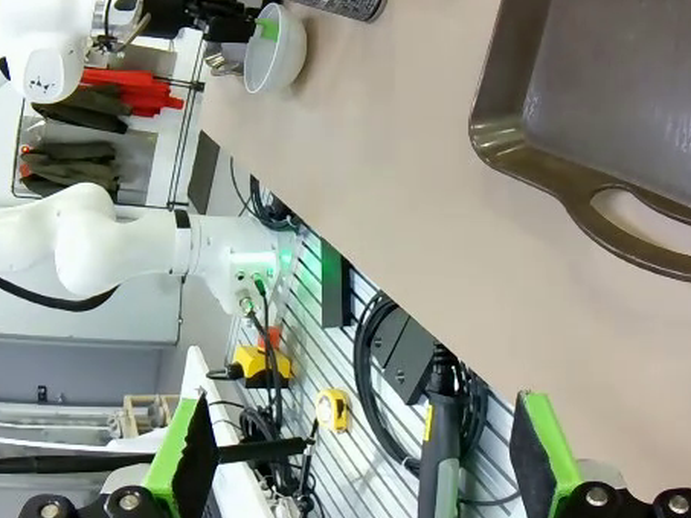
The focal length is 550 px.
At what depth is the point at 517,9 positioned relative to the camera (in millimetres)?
315

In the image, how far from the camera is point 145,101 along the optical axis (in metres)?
3.643

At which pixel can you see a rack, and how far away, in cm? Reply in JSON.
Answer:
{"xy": [334, 465], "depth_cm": 78.2}

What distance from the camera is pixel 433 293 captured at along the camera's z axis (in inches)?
15.91

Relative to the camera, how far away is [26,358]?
397.9 centimetres

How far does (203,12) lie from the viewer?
57.3 cm

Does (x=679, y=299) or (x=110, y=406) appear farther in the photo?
(x=110, y=406)

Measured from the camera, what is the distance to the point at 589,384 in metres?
0.280

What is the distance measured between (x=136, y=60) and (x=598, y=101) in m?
3.923

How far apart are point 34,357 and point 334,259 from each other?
13.641ft

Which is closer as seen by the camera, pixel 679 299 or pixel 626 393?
pixel 679 299

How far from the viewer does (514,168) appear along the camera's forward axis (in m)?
0.314

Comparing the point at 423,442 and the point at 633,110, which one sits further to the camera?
the point at 423,442

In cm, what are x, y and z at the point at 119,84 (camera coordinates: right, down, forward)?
(-156.1, -120.0, 347.4)

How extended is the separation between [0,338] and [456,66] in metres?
4.564

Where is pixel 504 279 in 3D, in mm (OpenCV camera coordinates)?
(101, 13, 344)

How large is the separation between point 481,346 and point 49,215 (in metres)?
0.746

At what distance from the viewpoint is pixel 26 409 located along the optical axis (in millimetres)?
3834
